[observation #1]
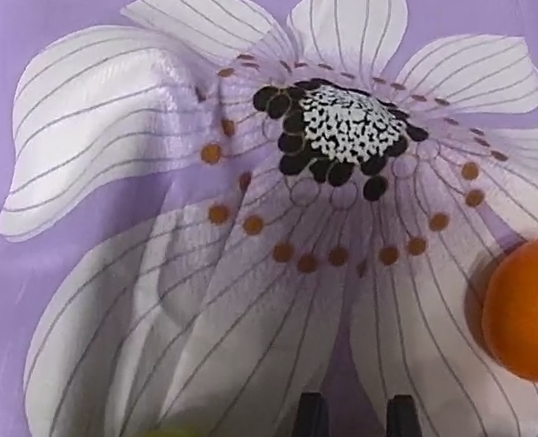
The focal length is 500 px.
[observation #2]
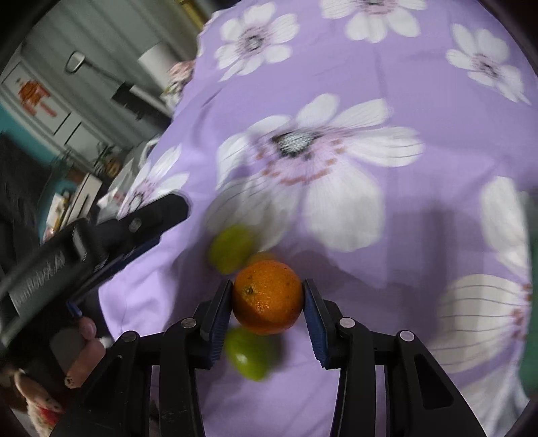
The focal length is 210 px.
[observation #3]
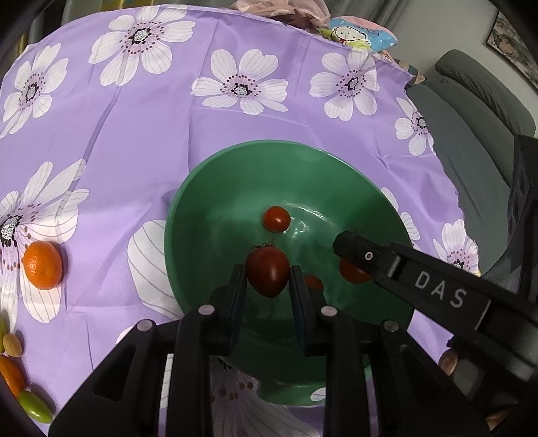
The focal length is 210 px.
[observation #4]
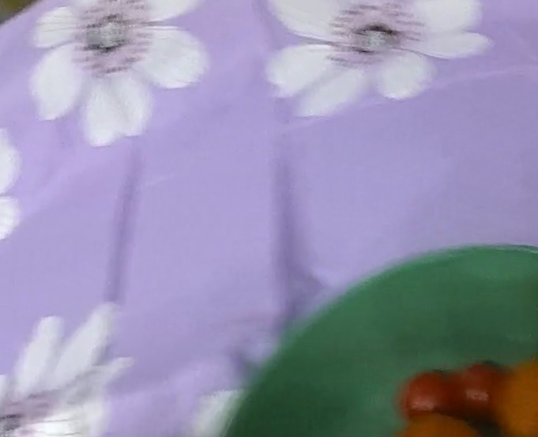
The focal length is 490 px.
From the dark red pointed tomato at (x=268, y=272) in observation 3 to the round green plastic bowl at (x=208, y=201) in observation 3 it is 8.2 cm.
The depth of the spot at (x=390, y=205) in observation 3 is 18.4 cm.
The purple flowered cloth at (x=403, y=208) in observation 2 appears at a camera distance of 14.3 cm.
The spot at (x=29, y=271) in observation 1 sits 12.3 cm from the camera.
